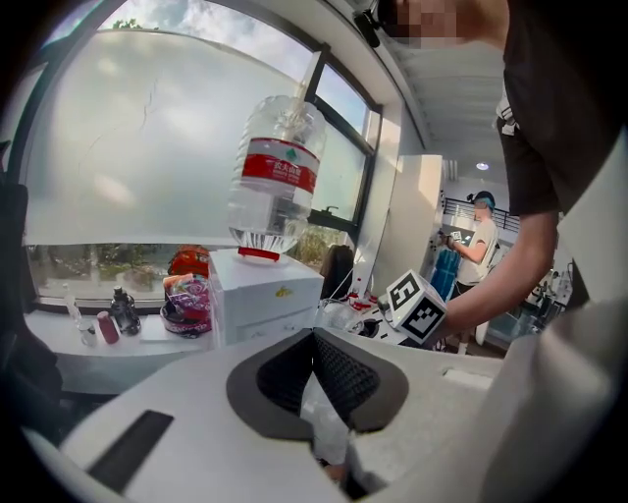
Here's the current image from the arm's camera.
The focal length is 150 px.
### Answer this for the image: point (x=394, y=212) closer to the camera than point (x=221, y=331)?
no

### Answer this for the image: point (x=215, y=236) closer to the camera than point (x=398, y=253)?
yes

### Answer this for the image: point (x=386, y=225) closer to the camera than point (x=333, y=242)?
yes

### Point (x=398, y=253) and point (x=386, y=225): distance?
roughly 30 cm

